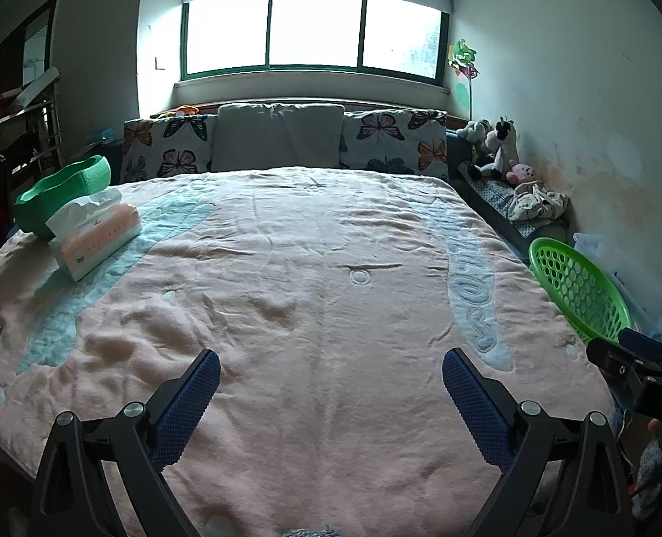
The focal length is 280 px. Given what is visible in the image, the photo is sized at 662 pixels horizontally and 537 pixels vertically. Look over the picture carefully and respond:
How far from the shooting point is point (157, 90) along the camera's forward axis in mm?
1268

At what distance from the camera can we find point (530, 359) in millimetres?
232

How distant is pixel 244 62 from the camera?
5.256ft

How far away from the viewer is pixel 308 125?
111.4cm

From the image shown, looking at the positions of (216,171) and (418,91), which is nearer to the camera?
(216,171)

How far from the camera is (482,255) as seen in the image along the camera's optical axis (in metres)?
0.388

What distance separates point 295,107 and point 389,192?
838mm

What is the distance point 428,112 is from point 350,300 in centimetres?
127.6

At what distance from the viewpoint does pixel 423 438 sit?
0.577 ft

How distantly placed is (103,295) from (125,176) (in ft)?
3.890

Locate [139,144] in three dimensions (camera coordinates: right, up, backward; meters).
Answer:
(-0.904, 0.590, -0.999)

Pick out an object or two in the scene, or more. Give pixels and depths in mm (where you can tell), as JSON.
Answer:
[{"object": "green bowl", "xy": [59, 191]}, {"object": "tissue box", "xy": [95, 237], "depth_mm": 304}, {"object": "pink blanket", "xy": [307, 282], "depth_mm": 312}]

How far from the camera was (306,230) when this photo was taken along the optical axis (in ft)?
1.328

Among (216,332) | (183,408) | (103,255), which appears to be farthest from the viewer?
(103,255)

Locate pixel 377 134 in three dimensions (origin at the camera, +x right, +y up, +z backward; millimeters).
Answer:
(210, 608, -1154)

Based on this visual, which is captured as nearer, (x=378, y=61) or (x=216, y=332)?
(x=216, y=332)

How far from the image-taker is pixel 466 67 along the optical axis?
3.708ft

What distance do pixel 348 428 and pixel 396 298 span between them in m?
0.157
